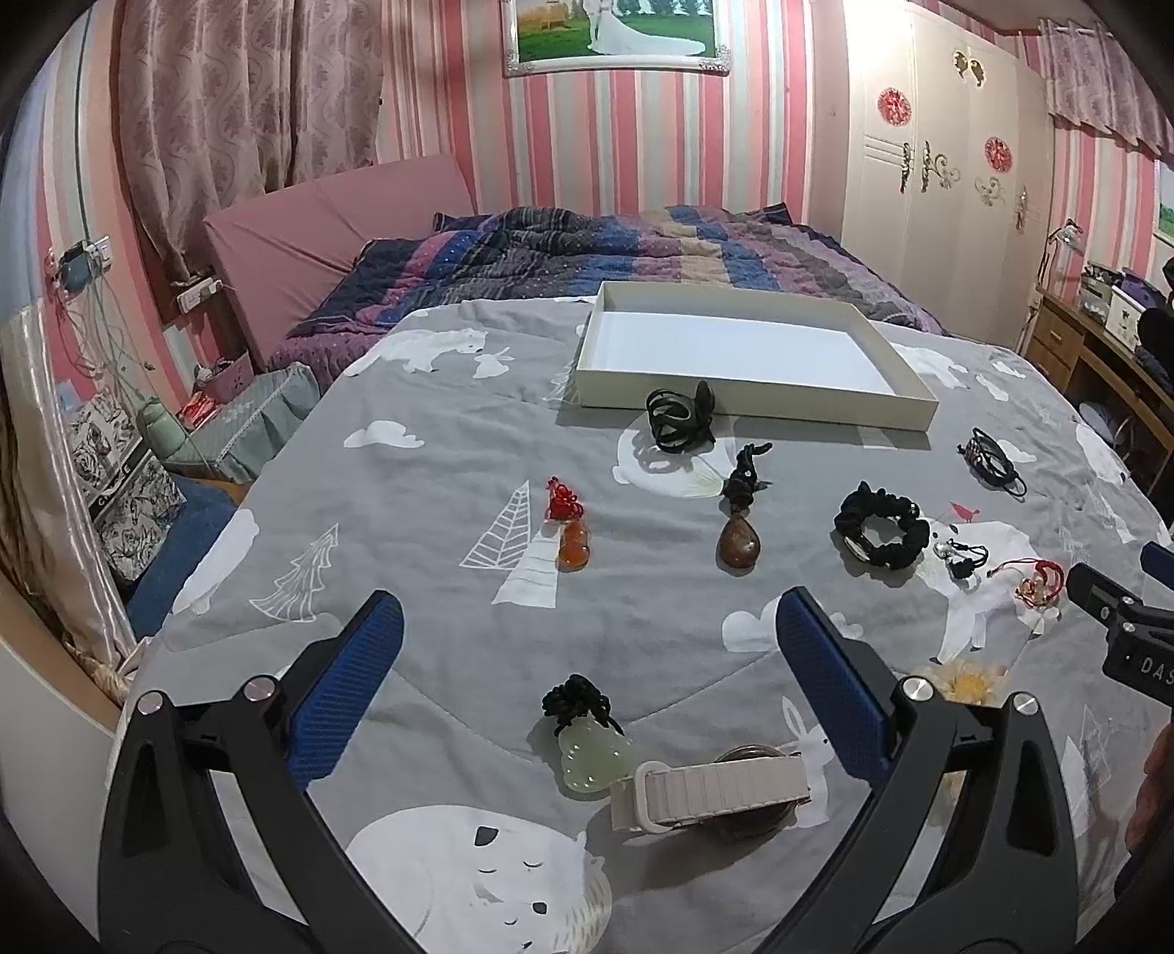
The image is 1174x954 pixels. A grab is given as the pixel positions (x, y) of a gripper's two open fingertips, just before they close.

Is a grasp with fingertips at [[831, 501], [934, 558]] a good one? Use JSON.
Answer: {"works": true}

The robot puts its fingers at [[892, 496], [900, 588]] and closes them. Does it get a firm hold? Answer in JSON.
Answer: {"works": true}

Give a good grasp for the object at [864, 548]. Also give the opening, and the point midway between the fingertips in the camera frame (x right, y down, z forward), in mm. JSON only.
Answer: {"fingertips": [[828, 498], [933, 567]], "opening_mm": 90, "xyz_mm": [195, 42, 252]}

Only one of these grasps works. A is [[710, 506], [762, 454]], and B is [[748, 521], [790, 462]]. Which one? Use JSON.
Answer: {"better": "A", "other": "slips"}

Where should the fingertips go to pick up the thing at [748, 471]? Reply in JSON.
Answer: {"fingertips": [[715, 474], [770, 487]]}

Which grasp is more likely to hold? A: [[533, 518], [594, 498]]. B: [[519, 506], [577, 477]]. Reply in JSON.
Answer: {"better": "A", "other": "slips"}

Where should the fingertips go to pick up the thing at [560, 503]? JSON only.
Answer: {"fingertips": [[528, 520], [588, 489]]}

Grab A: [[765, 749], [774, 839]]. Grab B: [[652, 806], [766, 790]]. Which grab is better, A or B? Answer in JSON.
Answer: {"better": "A", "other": "too_narrow"}

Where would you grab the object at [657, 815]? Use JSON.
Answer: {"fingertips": [[716, 749], [718, 849]]}

